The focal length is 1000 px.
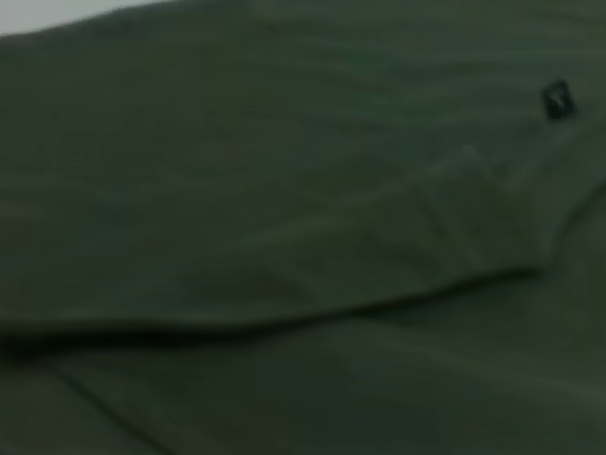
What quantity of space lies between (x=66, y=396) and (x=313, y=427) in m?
0.07

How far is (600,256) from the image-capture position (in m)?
0.36

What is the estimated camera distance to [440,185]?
0.40m

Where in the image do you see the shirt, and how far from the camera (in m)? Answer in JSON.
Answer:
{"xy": [293, 322], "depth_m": 0.324}

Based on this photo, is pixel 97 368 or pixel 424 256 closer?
pixel 97 368

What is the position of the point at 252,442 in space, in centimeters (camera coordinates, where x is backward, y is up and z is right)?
(-28.2, -6.1, -1.4)

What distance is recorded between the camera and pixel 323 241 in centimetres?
36.3

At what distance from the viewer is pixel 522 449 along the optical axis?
0.28 metres

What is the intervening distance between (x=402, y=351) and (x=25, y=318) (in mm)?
120

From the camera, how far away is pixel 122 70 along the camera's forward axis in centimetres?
48.5

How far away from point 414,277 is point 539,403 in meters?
0.07

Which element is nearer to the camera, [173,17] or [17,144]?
[17,144]

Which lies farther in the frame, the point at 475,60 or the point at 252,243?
the point at 475,60

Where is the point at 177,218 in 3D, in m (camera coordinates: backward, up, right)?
(-0.375, 0.003, -0.047)

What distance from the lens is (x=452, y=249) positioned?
0.36m

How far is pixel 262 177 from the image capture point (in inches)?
15.80

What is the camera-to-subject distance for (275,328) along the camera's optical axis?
321 mm

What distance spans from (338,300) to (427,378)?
0.142 ft
